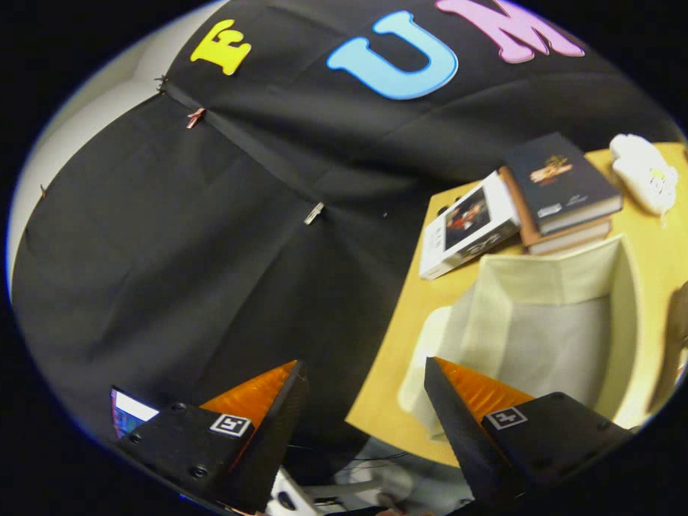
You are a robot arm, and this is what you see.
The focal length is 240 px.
Operator: Please tell me the depth of the open cream fabric storage box seen at (552, 322) as seen from the camera. Tell me briefly.
Robot: 262 millimeters, roughly.
Operator: Is the white boxed book seen at (467, 232) more distant from the camera than 700 millimeters?
Robot: No.
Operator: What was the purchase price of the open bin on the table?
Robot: The photo cannot show its price.
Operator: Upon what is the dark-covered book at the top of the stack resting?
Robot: Another book, with a brown cover
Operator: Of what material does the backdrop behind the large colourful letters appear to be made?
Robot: Black fabric
